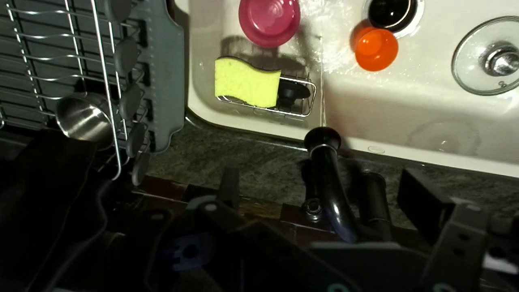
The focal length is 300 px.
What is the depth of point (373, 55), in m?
0.56
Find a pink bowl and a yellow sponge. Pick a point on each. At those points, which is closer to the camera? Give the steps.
Pink bowl: pixel (269, 16), depth ≈ 59.2 cm
Yellow sponge: pixel (244, 82), depth ≈ 52.4 cm
Depths: 52.4 < 59.2
Closer to the camera: yellow sponge
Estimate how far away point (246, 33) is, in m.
0.60
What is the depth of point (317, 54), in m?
0.64
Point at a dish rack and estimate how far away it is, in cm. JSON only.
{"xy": [63, 39], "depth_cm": 42.8}
